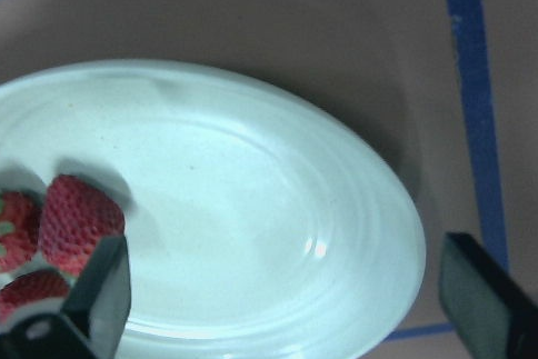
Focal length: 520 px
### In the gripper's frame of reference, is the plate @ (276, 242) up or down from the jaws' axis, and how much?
down by 2.7 cm

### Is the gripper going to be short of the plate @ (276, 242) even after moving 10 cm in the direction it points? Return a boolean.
false

